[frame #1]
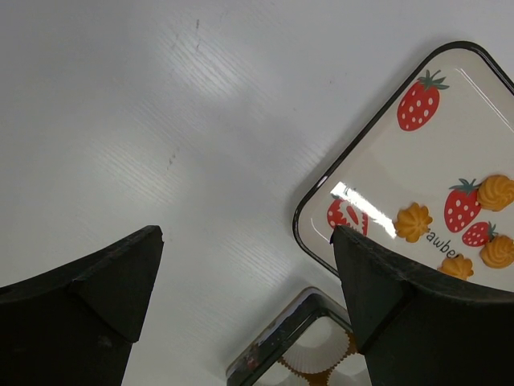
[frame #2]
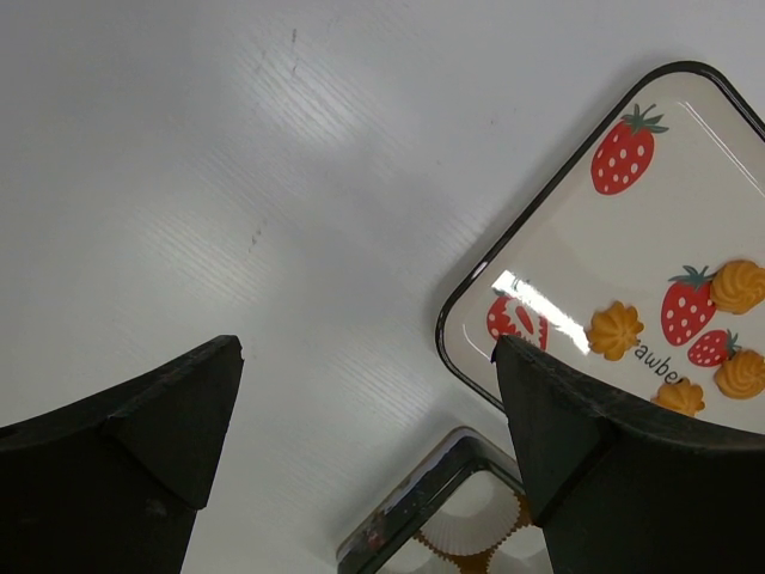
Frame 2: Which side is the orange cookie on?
right

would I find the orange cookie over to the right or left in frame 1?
right

